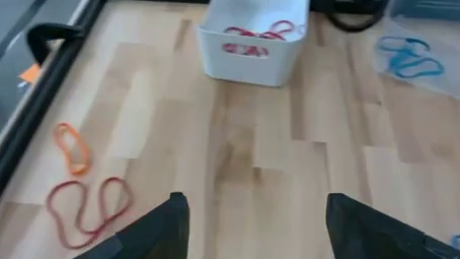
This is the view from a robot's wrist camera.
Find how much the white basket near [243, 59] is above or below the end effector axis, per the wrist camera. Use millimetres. 20mm up
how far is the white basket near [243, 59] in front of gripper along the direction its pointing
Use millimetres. 338mm
